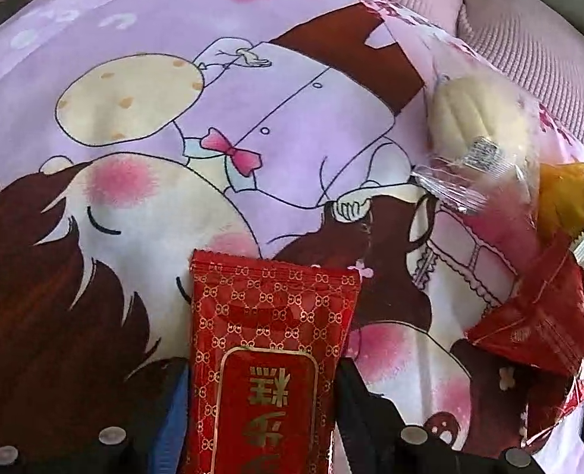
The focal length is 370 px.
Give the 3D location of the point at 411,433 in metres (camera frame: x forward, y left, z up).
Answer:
(0.073, -0.029, -0.045)

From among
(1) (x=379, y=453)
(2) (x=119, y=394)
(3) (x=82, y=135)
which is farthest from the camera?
(3) (x=82, y=135)

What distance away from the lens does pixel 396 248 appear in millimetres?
153

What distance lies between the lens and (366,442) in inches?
3.02

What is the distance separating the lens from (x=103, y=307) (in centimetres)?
11.3

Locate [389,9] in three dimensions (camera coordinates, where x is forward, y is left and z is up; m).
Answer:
(0.254, -0.085, 0.191)

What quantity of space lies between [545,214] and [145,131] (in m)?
0.218

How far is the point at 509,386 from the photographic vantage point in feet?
0.468

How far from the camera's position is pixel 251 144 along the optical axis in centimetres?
15.0

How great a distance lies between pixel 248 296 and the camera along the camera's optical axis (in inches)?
4.61

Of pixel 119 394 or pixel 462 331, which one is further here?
pixel 462 331

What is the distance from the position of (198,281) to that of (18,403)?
7.9 cm

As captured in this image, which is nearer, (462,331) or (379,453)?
(379,453)

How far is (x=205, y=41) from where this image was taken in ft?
0.567

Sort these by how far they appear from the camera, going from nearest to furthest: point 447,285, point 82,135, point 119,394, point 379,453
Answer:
point 379,453 < point 119,394 < point 82,135 < point 447,285

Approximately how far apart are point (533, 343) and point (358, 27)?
213 mm

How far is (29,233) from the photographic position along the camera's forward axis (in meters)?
0.112

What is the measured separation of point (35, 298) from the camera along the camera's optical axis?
10.5cm

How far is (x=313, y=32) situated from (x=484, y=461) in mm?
223

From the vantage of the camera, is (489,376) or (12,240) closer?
(12,240)

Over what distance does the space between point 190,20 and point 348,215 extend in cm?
14.5

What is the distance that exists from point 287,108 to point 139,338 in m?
0.117

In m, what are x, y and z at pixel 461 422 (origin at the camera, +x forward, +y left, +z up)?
(0.131, -0.075, -0.077)
